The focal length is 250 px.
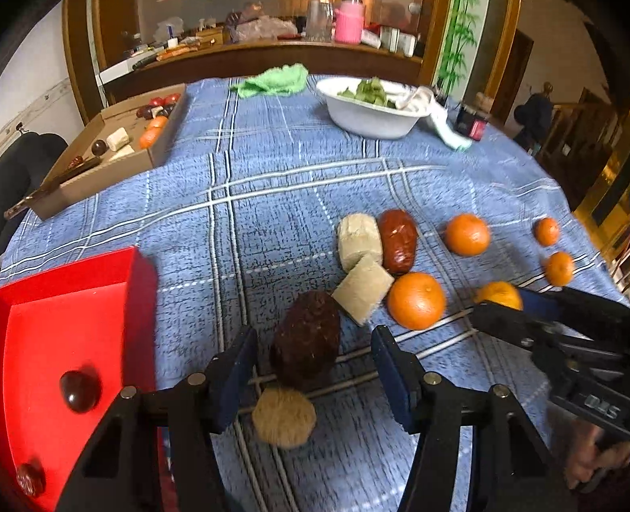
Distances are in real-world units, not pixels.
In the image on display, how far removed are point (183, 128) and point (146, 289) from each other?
0.275 meters

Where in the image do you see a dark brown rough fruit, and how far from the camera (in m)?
[307, 340], 0.107 m

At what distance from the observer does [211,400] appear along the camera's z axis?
0.065 meters

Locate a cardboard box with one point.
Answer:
(115, 155)

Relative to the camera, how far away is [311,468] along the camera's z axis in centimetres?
8.8

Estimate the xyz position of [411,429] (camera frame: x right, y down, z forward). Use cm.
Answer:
(3.1, 5.5, 6.0)

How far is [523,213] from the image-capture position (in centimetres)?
20.5

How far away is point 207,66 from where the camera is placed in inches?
21.39

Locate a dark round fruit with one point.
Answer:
[79, 390]

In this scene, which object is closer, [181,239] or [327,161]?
[181,239]

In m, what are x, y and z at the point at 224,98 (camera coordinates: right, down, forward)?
(-0.163, -0.286, 0.357)

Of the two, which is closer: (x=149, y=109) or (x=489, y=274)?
(x=489, y=274)

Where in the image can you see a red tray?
(67, 336)

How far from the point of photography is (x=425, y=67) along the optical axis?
541 mm

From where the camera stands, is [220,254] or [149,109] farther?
[149,109]

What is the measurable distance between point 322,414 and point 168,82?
0.961 metres

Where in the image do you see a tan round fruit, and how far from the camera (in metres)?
(283, 422), 0.090 metres

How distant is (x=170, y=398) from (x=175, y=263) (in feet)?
0.374

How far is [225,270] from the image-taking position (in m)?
0.154

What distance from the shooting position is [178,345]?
0.399 ft

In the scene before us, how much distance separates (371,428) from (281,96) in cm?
46.0

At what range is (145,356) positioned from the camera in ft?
0.343
